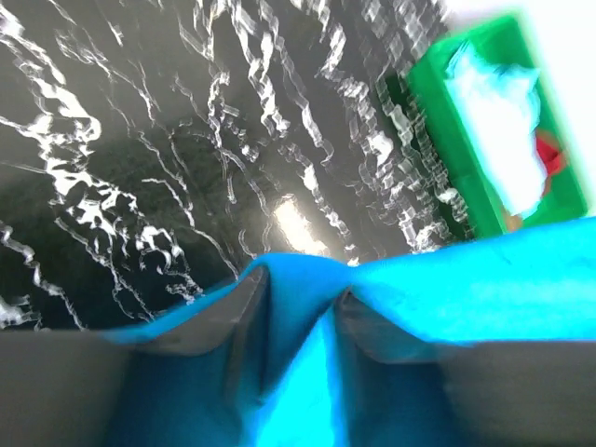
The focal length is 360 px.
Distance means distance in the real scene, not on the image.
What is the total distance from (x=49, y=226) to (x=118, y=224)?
0.05m

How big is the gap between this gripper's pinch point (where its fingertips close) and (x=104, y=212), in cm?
24.9

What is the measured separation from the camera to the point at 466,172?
528mm

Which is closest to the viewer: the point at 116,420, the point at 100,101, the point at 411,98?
the point at 116,420

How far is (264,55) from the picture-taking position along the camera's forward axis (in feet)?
1.36

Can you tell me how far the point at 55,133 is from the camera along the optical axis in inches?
12.26

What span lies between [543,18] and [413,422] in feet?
2.39

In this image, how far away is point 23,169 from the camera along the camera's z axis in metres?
0.30

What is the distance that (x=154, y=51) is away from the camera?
356 mm

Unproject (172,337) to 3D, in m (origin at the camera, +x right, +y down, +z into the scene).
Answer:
(-0.026, 0.022, 0.073)

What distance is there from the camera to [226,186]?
1.251ft

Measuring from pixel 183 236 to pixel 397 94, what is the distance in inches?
13.89

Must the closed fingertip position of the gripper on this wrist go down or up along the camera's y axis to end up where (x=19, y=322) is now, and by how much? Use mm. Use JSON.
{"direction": "down", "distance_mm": 58}

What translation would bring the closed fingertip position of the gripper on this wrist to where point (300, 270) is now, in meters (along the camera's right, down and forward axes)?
(0.002, -0.003, -0.014)

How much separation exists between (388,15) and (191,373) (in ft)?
1.92

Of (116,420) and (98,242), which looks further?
(98,242)

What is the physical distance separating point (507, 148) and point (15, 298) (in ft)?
1.96

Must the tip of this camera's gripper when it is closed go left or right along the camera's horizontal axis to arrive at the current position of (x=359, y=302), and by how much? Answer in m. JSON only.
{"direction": "right", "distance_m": 0.019}

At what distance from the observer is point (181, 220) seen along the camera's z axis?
0.36m

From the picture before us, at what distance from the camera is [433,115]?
526 millimetres

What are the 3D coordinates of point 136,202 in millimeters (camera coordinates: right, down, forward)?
(-153, -23, 338)

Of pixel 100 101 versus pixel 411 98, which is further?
pixel 411 98

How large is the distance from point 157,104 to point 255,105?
104 millimetres

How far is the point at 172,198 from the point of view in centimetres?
35.4

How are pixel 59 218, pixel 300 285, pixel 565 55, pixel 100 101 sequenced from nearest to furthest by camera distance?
1. pixel 300 285
2. pixel 59 218
3. pixel 100 101
4. pixel 565 55

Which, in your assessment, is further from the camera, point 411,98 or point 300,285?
point 411,98

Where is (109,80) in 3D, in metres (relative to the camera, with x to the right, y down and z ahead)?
(-0.177, -0.136, 0.335)
